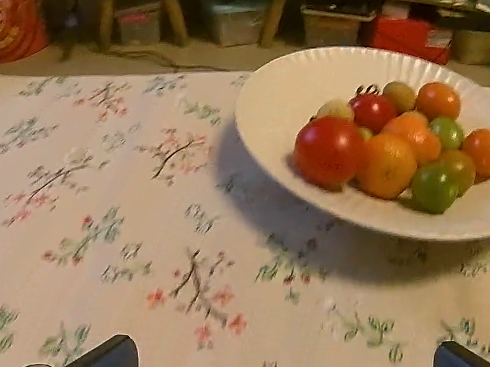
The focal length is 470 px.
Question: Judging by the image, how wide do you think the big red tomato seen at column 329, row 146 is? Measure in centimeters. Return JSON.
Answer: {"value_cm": 4}

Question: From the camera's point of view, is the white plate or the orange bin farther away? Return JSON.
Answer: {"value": "orange bin"}

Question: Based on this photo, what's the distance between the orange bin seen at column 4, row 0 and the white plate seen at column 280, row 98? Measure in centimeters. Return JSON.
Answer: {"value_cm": 114}

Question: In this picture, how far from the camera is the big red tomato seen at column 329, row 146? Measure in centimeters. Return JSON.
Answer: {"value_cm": 24}

